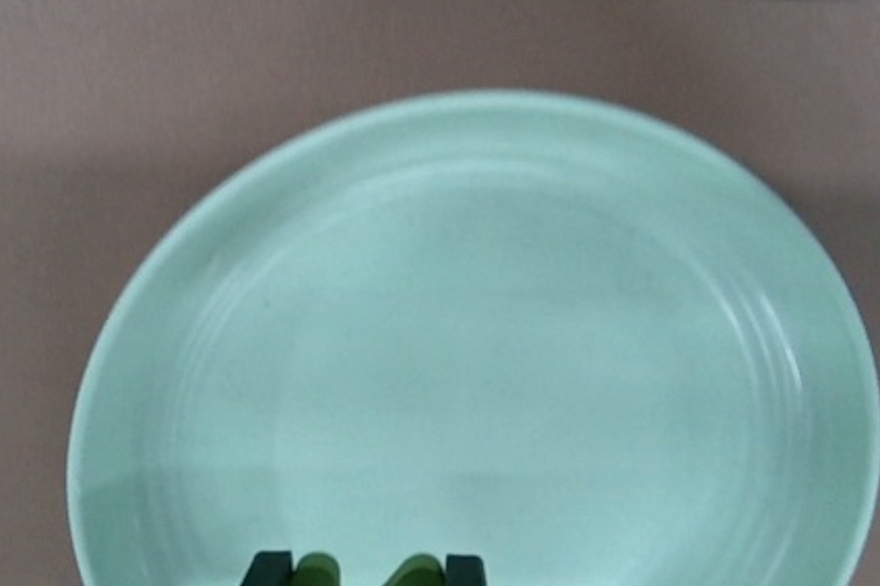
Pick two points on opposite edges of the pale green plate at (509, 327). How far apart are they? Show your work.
Real size ~ 18.3 cm
Edges: (92, 356), (879, 422)
Apparent size = sqrt((879 - 92)**2 + (422 - 356)**2) = 790 px
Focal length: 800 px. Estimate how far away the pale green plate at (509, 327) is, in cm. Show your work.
Distance = focal length * real size / apparent size = 800 * 18.3 / 790 = 18.5 cm
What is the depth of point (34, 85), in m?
0.183
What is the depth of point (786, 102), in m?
0.195
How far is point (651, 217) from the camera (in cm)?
19.2
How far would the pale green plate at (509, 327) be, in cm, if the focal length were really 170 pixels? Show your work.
Distance = focal length * real size / apparent size = 170 * 18.3 / 790 = 3.9 cm
